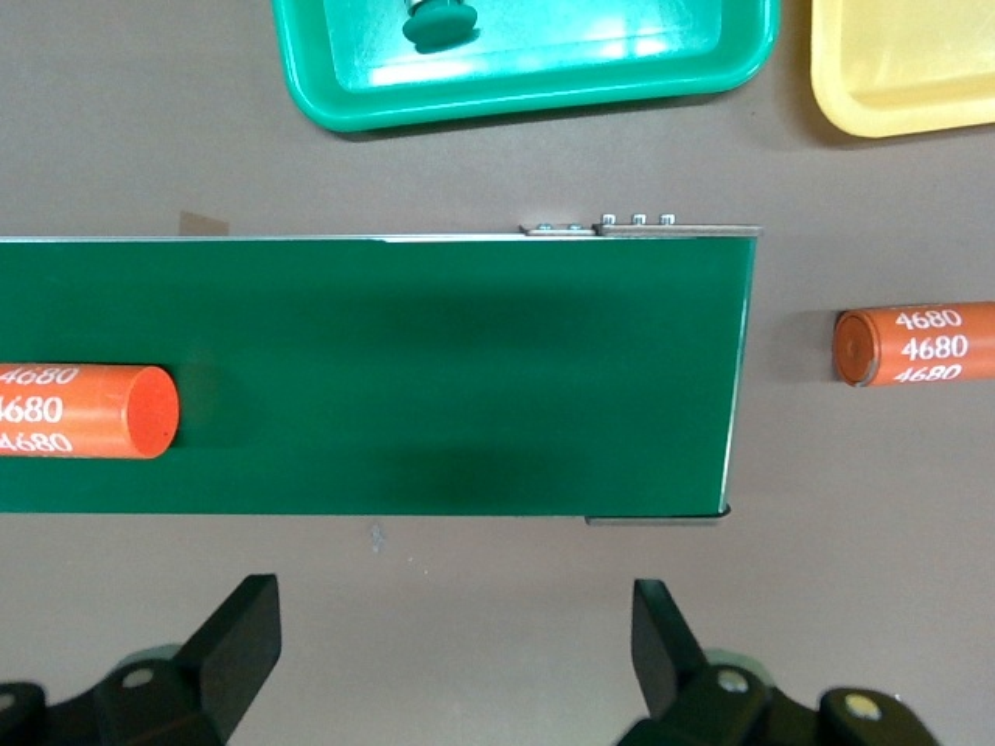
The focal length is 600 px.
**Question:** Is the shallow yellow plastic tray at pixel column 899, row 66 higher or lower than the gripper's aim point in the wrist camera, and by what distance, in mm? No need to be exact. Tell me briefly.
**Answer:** You need 208 millimeters up.

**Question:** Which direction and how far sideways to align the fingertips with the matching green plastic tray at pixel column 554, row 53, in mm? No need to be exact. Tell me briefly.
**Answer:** Just about 41 millimeters right.

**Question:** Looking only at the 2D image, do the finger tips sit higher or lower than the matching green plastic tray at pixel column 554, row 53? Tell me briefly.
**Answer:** In the 2D image, the finger tips appear lower than the matching green plastic tray at pixel column 554, row 53.

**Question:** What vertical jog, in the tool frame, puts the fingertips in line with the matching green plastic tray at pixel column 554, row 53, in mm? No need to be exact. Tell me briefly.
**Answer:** Jog 214 millimeters up.

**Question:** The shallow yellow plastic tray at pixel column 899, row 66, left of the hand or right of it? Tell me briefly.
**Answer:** Right, no doubt.

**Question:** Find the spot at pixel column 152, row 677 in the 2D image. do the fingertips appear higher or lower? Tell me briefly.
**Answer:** In the 2D image, the fingertips appear higher than the spot at pixel column 152, row 677.

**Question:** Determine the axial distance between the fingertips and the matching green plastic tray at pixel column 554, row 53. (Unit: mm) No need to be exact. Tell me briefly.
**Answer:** About 186 millimeters along the axis.

